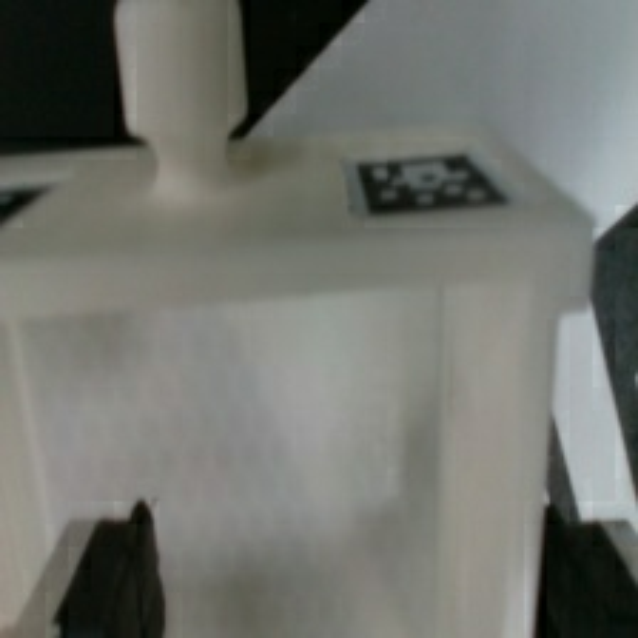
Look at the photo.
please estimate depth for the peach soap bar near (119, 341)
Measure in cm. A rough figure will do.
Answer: no peach soap bar in view
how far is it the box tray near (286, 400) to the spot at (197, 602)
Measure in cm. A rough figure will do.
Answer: 4 cm
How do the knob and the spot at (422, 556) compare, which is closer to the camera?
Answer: the knob
